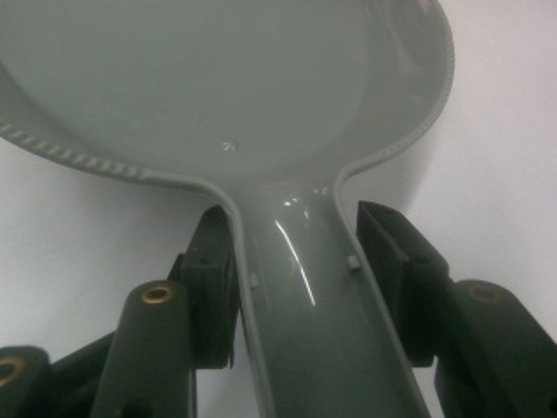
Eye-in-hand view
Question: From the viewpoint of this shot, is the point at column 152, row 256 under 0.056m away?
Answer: no

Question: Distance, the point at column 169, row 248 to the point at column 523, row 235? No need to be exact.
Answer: around 0.15m

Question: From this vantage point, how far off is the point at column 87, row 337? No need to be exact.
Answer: around 0.13m

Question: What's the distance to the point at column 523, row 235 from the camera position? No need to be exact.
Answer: around 0.17m

